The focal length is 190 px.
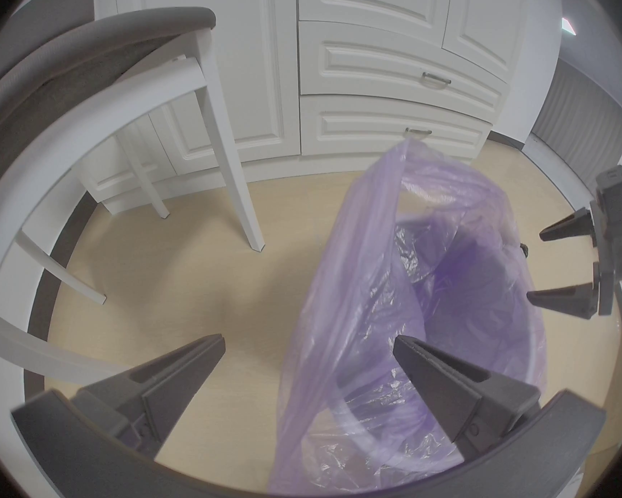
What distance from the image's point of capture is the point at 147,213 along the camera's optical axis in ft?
1.713

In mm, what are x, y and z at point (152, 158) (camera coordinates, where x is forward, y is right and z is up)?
(416, -475, 270)

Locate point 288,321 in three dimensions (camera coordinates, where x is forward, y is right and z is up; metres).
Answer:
(0.352, -0.045, -0.143)

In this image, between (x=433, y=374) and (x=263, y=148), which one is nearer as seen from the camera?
(x=433, y=374)

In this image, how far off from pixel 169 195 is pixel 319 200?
0.529 meters

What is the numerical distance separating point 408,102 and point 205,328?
2.578 feet

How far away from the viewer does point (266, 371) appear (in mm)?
297

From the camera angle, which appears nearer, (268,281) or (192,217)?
(268,281)

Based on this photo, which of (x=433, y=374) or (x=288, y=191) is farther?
(x=288, y=191)

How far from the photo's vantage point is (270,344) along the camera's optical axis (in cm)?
32.5

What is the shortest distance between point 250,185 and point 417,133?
1.920 ft

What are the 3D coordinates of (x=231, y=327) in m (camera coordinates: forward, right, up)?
(0.340, -0.159, -0.157)

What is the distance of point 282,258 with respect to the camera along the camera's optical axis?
17.07 inches

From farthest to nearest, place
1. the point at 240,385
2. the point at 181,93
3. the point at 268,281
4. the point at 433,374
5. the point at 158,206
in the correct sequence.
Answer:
the point at 158,206, the point at 268,281, the point at 240,385, the point at 181,93, the point at 433,374

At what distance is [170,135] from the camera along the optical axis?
0.383 m

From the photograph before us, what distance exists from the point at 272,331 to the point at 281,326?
2.0 cm

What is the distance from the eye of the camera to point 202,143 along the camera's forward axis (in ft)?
1.428

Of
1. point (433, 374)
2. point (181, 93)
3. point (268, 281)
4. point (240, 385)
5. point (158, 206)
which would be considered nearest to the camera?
point (433, 374)

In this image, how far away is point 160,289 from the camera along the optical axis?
14.80 inches

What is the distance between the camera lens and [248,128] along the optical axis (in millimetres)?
438

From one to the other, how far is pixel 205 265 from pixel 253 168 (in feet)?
1.102

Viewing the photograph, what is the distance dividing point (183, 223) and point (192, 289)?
0.767 ft

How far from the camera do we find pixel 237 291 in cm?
38.4
